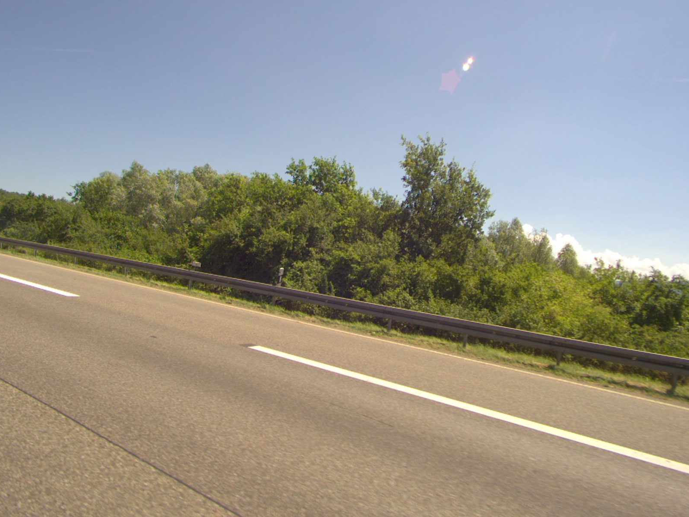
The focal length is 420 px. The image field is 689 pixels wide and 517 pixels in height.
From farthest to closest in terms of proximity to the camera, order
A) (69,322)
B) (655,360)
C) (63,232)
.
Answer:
(63,232)
(655,360)
(69,322)

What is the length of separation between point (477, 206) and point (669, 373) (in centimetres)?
1036

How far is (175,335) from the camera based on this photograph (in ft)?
24.5

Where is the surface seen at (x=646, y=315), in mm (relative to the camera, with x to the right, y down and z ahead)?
(8609, 1564, 12106)

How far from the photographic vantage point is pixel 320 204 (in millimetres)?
19089

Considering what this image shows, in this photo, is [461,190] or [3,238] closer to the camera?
[461,190]

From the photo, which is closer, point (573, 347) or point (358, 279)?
point (573, 347)

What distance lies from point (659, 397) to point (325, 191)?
15.9m

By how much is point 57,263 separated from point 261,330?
15780 mm

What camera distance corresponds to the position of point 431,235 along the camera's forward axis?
18166mm

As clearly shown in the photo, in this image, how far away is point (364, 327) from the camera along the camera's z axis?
1179cm

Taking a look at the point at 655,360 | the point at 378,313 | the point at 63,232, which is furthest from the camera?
the point at 63,232

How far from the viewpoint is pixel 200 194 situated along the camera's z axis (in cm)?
5180

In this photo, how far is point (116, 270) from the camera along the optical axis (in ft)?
67.6

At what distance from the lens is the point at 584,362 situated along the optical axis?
33.8 feet

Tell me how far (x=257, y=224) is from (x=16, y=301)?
10.2 meters

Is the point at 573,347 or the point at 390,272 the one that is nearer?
the point at 573,347

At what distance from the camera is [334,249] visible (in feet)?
55.9

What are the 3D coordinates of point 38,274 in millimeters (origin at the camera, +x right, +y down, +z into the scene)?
(-10578, 531, 14683)

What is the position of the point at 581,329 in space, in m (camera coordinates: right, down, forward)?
(6.41, 1.84, 11.43)

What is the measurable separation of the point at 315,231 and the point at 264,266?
2488 mm

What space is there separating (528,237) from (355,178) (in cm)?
5248

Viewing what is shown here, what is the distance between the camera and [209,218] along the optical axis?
908 inches
